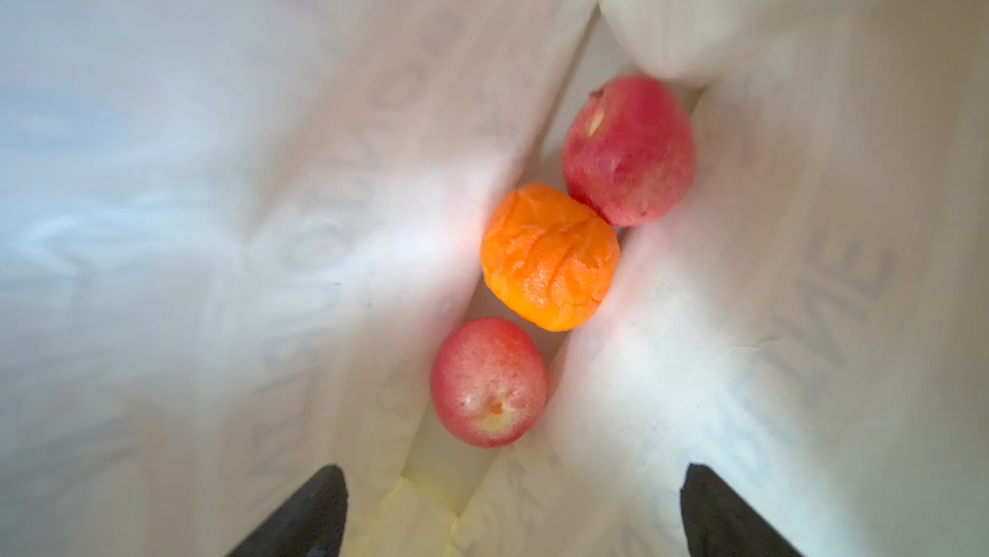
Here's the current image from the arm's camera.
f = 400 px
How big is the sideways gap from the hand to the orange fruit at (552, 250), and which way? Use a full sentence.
Compared with the fingertips, the orange fruit at (552, 250) sits off to the side by 1.9 cm right.
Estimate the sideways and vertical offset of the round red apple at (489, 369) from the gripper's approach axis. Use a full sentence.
To center the round red apple at (489, 369) on the tool axis, the gripper moves 0.9 cm left and 4.2 cm down.
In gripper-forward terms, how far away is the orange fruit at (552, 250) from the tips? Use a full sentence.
The orange fruit at (552, 250) lies ahead of the gripper tips, along the gripper axis, by 9.3 cm.
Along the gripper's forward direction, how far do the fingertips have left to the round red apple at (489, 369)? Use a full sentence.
The axial distance from the jaws to the round red apple at (489, 369) is 8.7 cm.
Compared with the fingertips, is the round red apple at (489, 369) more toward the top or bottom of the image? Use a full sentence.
The round red apple at (489, 369) is closer to the top edge than the fingertips.
